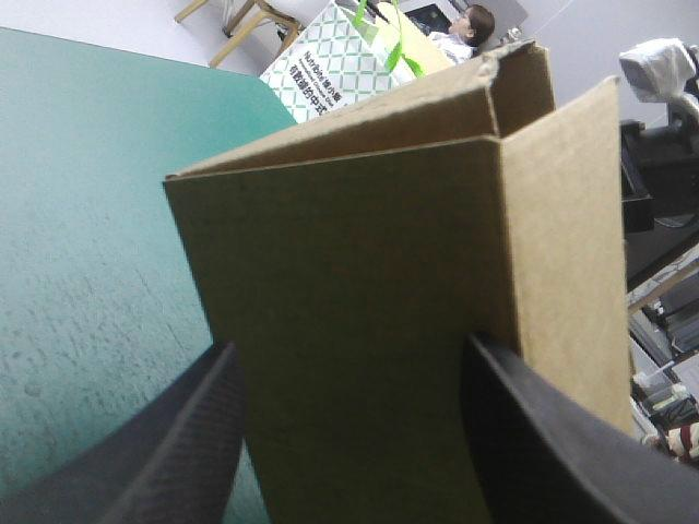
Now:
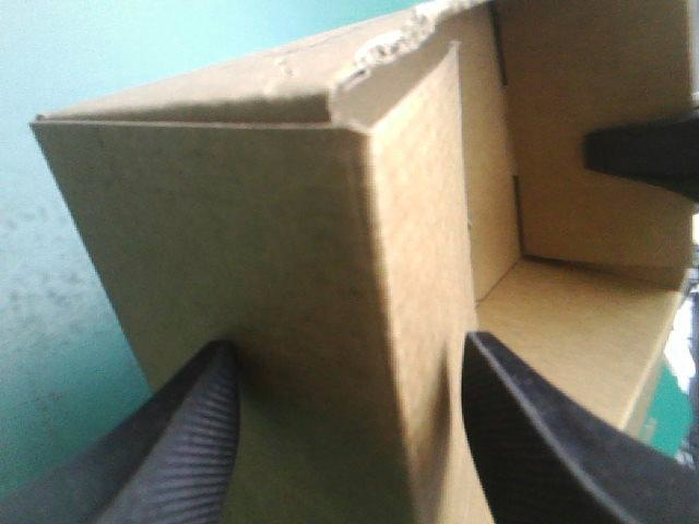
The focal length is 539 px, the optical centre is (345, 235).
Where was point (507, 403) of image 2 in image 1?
on the gripper
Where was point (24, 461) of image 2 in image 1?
out of view
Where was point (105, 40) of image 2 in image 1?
out of view
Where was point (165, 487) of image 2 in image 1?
on the gripper
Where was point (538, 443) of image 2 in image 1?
on the gripper
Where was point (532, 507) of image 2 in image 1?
on the gripper
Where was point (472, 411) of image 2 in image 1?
on the gripper
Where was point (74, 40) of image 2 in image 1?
out of view
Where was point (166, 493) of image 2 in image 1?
on the gripper
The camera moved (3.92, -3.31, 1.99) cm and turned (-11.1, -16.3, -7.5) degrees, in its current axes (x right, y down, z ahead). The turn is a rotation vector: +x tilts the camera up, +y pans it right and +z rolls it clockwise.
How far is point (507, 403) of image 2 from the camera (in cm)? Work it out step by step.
In image 1: it moves with the camera, so can't triangulate
Depth: about 9.1 cm
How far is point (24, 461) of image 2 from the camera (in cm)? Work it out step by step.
In image 1: out of view, so can't triangulate
Depth: about 28.4 cm
